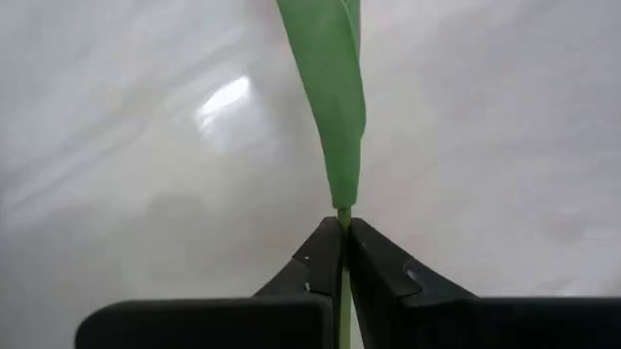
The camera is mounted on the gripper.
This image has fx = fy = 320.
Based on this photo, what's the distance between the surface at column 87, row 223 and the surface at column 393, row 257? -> 126 mm.
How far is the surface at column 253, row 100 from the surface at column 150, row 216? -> 67 mm.
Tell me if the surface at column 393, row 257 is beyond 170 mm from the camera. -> No.
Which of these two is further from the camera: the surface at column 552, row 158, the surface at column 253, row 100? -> The surface at column 552, row 158.
